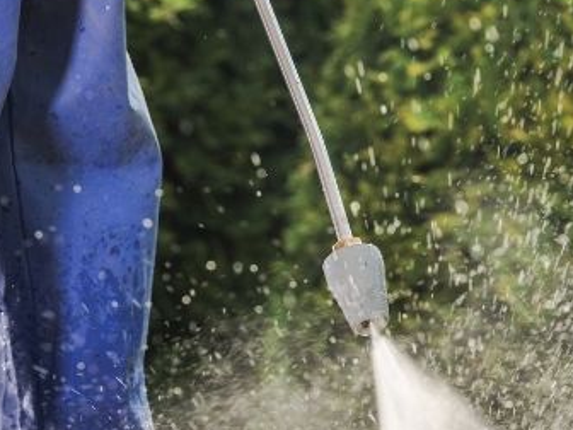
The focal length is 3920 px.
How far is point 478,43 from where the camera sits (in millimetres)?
8023

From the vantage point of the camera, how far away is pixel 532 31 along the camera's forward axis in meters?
7.88

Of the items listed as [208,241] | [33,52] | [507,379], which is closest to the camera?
[33,52]

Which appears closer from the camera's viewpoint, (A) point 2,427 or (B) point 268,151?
(A) point 2,427

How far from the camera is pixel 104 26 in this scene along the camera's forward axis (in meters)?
4.55

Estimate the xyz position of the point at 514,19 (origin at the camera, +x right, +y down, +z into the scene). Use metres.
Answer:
(0.46, -0.40, 7.94)

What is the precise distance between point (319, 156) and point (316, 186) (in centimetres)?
436

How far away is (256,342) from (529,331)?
1.56 metres

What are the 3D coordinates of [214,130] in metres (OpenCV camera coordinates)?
(-0.19, -0.22, 10.41)

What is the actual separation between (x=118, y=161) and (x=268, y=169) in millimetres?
5869

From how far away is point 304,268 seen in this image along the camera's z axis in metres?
8.77

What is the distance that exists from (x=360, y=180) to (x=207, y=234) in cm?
225

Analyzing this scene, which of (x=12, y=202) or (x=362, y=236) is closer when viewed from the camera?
(x=12, y=202)

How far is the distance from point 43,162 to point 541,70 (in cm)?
332

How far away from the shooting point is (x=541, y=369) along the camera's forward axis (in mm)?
7502

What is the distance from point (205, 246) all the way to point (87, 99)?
5.75 m

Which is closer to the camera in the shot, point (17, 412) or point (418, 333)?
point (17, 412)

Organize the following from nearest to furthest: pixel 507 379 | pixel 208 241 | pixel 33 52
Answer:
pixel 33 52 → pixel 507 379 → pixel 208 241

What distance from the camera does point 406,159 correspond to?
8038mm

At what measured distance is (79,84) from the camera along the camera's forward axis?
4.56 metres

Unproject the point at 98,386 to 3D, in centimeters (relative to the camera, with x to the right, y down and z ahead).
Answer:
(-22, 20, 462)

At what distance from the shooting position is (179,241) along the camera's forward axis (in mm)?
10318

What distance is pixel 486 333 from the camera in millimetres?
7610
